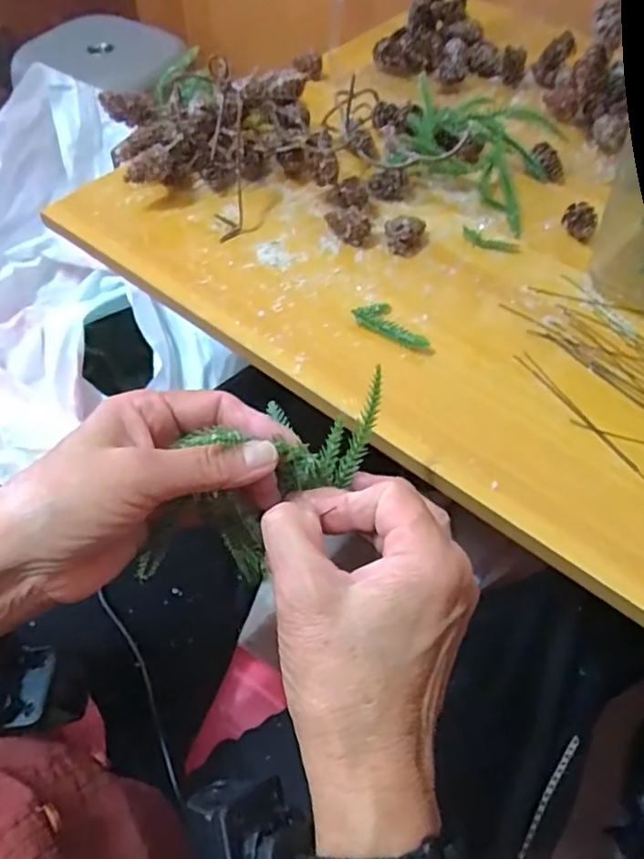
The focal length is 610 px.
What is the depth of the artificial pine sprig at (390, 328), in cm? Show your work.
Endpoints: (352, 310), (430, 346)
Real size ≈ 5.7 cm
Size in the image = √((430 − 352)² + (346 − 310)²) = 86 px
Depth = focal length × real size / size in the image = 610 × 5.7 / 86 = 40.4 cm
